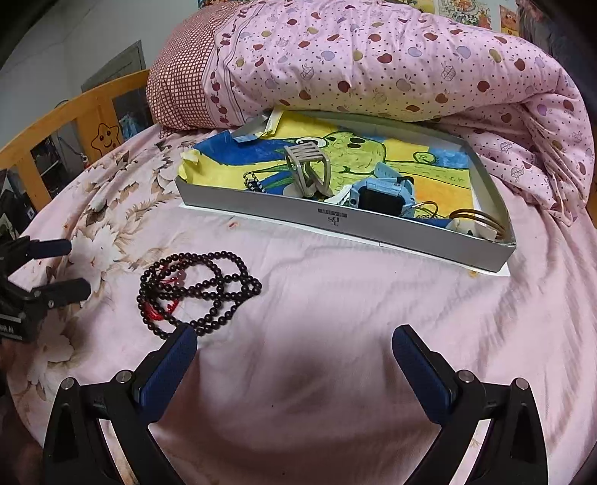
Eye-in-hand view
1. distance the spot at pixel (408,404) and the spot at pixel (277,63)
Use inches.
Roughly 15.9 inches.
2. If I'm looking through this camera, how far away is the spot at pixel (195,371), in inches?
Roughly 4.5 inches.
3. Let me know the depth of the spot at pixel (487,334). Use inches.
It's roughly 4.4 inches from the lens.
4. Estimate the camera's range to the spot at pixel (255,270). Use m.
About 0.170 meters.
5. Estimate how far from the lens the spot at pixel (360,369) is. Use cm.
It's about 11.3 centimeters away.
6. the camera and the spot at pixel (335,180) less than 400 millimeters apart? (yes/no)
Yes.
